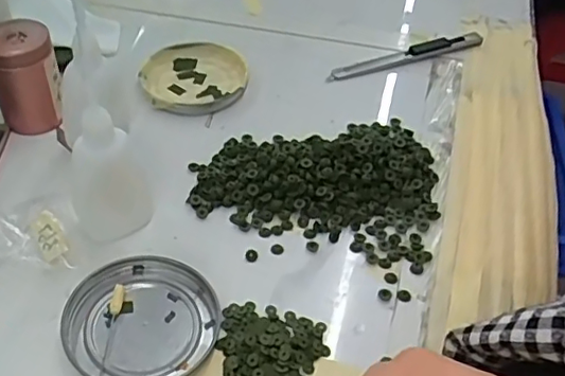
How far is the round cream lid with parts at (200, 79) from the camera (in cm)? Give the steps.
Opposite edges: (138, 77), (248, 77)
Actual size parallel to the image plane: about 8.2 cm
Apparent size = 248 - 138 = 110 px
Focal length: about 610 px
Distance from the camera = focal length * actual size / apparent size = 610 * 8.2 / 110 = 45.5 cm
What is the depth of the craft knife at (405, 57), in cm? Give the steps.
Opposite edges: (327, 77), (481, 36)
Actual size parallel to the image plane: about 12.4 cm
Apparent size = sqrt((481 - 327)^2 + (77 - 36)^2) = 159 px
Distance from the camera = focal length * actual size / apparent size = 610 * 12.4 / 159 = 47.6 cm
